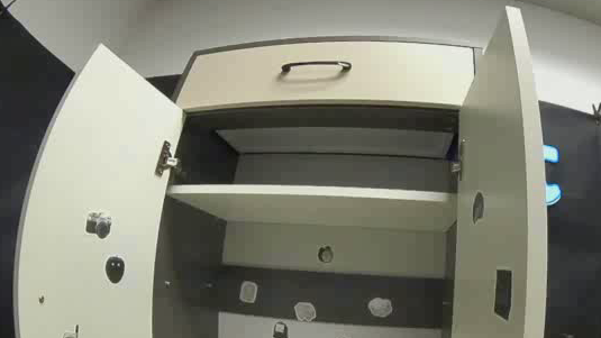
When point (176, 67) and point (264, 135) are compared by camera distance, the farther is point (176, 67).
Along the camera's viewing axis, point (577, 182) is 91.5 centimeters out.
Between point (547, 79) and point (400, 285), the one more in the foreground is point (400, 285).
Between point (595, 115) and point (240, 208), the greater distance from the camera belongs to point (595, 115).
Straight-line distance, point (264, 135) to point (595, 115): 118.1 centimeters.
